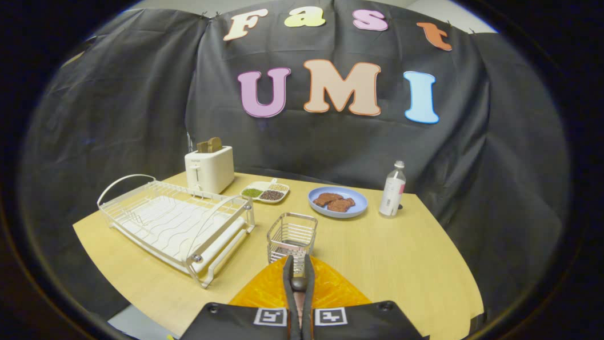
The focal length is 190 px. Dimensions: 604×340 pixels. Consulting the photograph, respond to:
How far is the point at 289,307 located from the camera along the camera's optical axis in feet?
0.213

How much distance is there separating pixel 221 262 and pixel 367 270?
327mm

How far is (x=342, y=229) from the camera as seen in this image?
0.500 m

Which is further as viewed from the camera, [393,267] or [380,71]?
[380,71]

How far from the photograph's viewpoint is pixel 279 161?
39.62 inches

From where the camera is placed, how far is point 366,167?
34.55 inches

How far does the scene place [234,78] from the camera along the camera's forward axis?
2.987 ft

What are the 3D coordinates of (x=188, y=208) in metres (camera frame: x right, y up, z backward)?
(-0.359, -0.131, -0.500)

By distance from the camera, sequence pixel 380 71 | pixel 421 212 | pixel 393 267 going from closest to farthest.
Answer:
pixel 393 267 < pixel 421 212 < pixel 380 71

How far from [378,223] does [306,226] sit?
0.747ft

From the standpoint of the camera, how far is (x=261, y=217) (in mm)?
545

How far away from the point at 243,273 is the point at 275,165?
0.755 m

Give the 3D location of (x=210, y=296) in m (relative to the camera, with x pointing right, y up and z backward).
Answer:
(-0.170, -0.263, -0.235)

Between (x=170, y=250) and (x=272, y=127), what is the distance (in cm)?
80.7

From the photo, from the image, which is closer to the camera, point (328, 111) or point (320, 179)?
point (328, 111)

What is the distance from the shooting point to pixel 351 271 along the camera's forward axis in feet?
1.121

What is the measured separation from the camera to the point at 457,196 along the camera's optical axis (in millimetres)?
716

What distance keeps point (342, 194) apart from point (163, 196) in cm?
69.2

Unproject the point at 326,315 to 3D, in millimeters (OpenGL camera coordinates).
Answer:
(11, -69, -55)

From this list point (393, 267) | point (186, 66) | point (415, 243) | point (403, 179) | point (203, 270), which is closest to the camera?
point (203, 270)

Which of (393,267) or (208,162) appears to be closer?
(393,267)

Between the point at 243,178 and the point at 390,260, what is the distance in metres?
0.750

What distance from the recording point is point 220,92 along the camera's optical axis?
952 millimetres
